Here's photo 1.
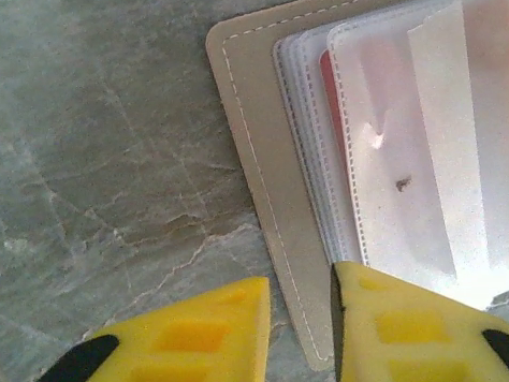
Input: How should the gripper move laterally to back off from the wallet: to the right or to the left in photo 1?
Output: Left.
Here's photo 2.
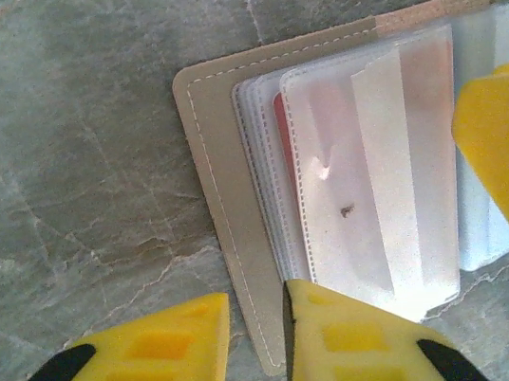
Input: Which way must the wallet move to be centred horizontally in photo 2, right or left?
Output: Left.
